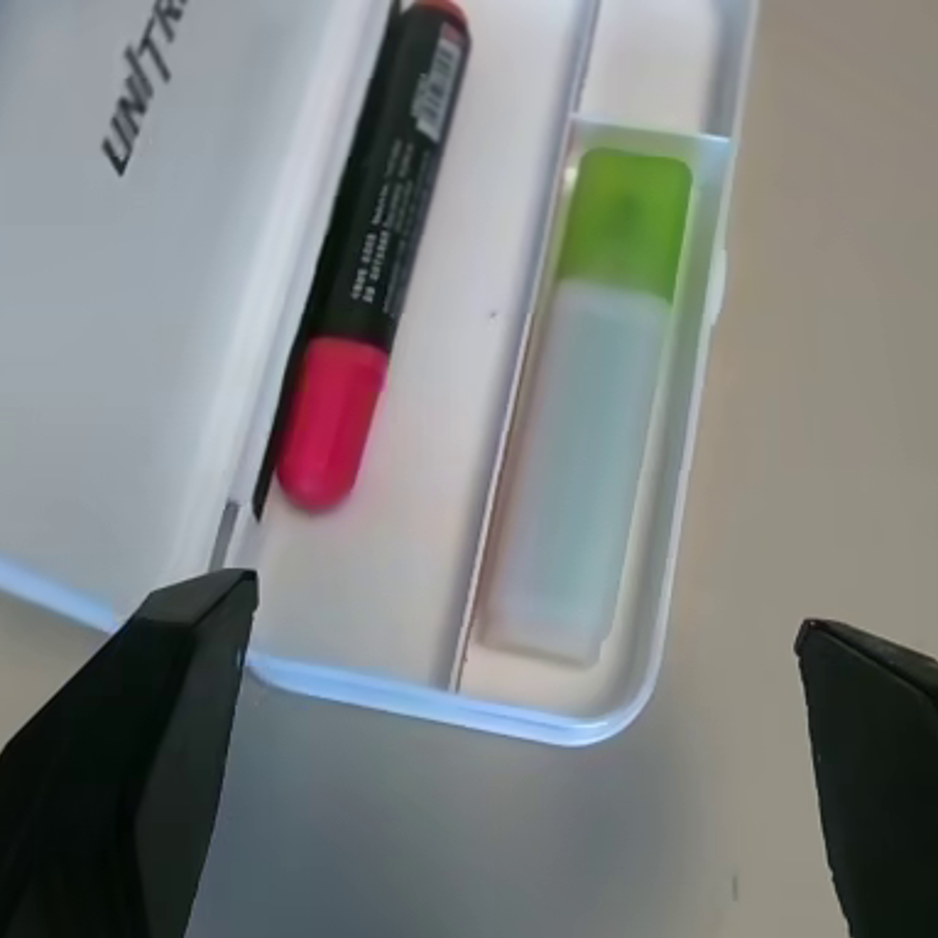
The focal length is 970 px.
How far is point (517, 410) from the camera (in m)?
0.20
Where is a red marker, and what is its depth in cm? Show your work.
Position in the image: (373, 258)
Endpoints: (325, 250), (409, 274)
Apparent size = sqrt((409 - 325)^2 + (274 - 250)^2) = 87 px
True size ≈ 1.9 cm
Depth = focal length * true size / apparent size = 970 * 1.9 / 87 = 21.2 cm
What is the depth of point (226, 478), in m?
0.19
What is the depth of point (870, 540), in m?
0.20
